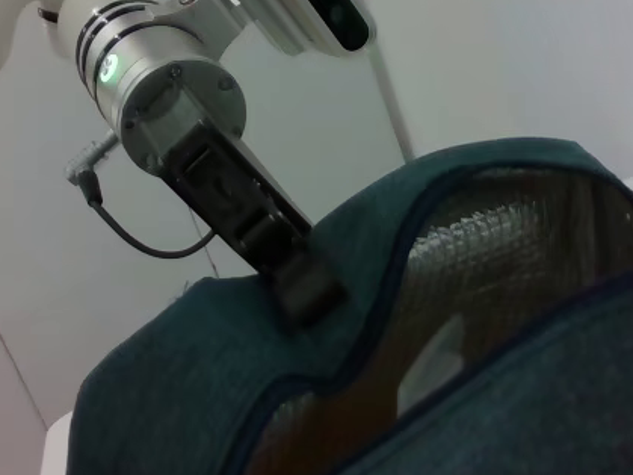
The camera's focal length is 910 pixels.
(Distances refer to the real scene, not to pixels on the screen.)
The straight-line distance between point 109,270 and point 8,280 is 0.17 m.
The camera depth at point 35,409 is 1.63 m.
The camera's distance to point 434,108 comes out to 1.31 m.
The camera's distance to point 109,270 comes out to 1.57 m.
